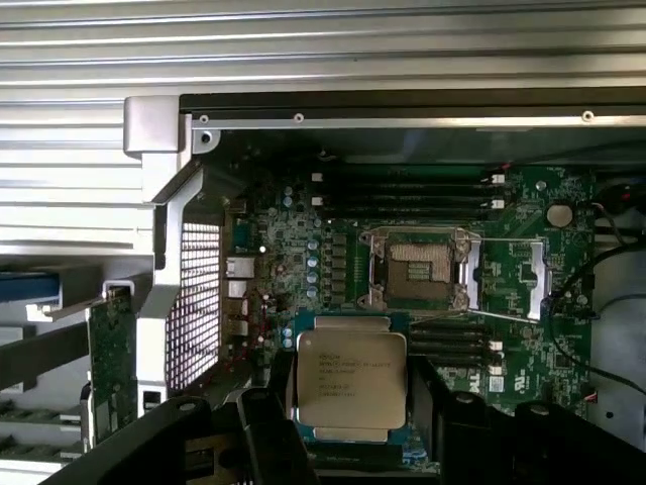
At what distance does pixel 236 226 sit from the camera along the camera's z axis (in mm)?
352

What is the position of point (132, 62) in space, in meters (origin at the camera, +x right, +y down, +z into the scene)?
(-0.187, -0.182, 0.387)

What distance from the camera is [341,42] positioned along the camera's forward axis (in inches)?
14.56

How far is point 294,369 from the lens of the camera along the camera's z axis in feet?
0.454

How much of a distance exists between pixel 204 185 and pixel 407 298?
0.197 metres

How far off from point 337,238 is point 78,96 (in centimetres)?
30.0

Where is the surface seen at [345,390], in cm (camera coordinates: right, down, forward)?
(0.8, 5.0, 13.8)

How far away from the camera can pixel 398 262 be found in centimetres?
34.1

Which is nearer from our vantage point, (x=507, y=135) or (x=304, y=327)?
(x=304, y=327)

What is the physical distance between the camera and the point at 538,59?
1.154 feet

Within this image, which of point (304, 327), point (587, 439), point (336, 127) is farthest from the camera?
point (336, 127)

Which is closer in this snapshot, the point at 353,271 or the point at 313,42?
the point at 353,271

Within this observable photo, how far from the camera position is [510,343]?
0.336m

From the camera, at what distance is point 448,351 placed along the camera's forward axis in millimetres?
338

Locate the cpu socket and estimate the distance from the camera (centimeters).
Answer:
(421, 268), 33.9 centimeters

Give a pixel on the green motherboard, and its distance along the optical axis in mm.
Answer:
[506, 253], 335 mm

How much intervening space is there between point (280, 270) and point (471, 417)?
0.870 ft

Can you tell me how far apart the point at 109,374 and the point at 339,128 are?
0.278 metres

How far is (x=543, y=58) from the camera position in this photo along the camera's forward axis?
0.351 m
